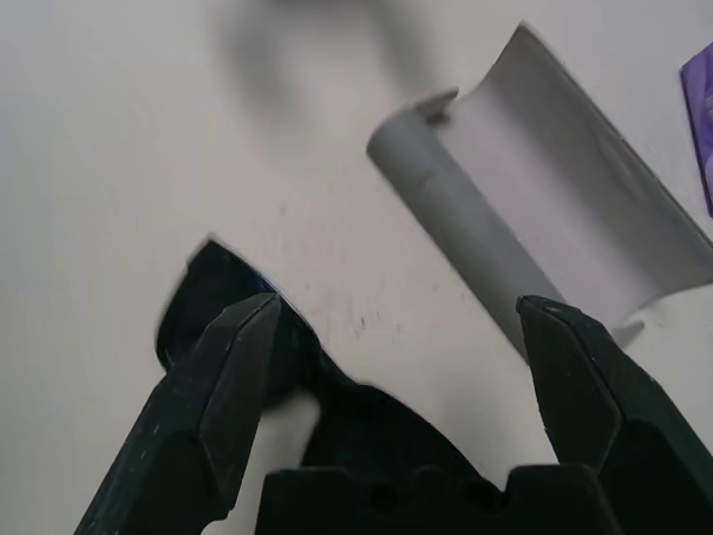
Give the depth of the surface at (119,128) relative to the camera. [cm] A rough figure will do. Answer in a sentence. In this image, the depth of the surface at (119,128) is roughly 20 centimetres.
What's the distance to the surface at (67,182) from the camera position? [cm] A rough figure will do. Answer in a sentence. From the viewpoint of this photo, the surface at (67,182) is 18 centimetres away.
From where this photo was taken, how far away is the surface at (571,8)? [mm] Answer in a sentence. The camera is separated from the surface at (571,8) by 317 millimetres.
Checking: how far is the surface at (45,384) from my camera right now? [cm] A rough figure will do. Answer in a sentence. The distance between the lens and the surface at (45,384) is 16 centimetres.
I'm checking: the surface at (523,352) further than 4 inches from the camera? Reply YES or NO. YES.
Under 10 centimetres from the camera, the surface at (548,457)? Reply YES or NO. NO.
